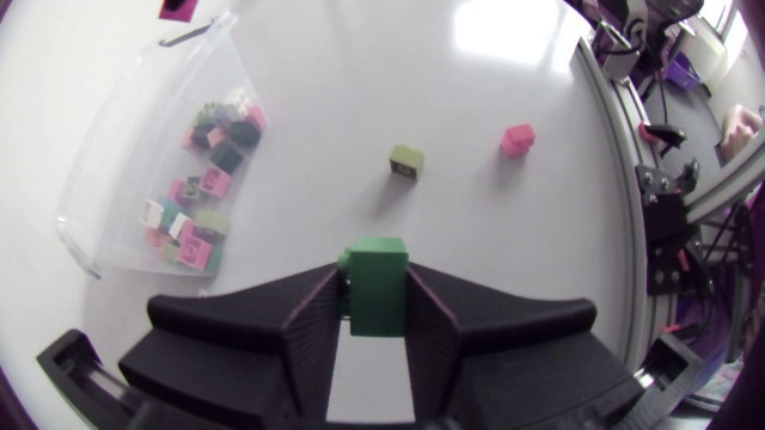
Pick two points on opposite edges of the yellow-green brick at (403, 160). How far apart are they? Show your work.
Real size ≈ 3.4 cm
Edges: (389, 155), (422, 167)
Apparent size = √((422 − 389)² + (167 − 155)²) = 35 px
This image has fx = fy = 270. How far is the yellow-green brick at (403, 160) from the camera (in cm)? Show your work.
Depth = focal length × real size / apparent size = 270 × 3.4 / 35 = 26.2 cm
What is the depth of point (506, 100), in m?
0.314
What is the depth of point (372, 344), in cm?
22.9
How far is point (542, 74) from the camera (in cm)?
32.6
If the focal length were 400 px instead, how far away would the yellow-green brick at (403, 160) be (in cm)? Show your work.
Depth = focal length × real size / apparent size = 400 × 3.4 / 35 = 38.9 cm
